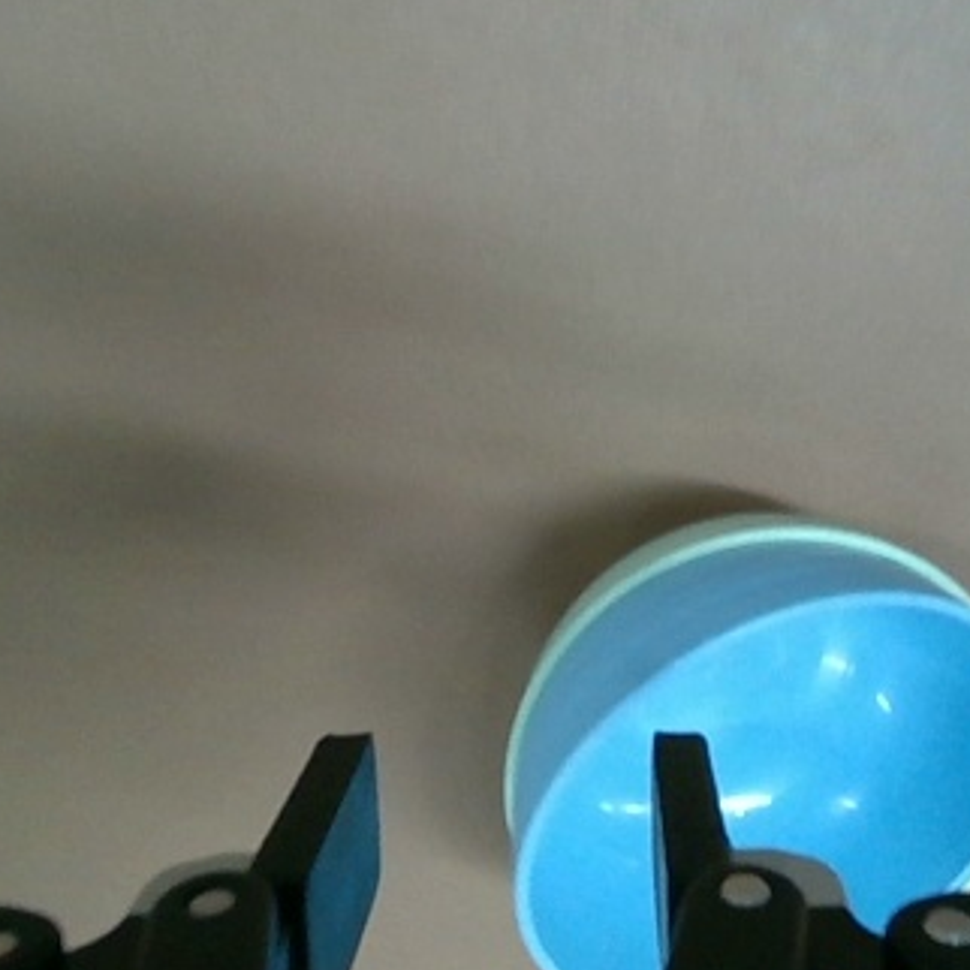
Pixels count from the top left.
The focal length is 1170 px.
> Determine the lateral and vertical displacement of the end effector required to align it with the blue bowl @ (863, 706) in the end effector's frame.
85 mm right and 47 mm down
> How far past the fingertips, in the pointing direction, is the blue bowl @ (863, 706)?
151 mm
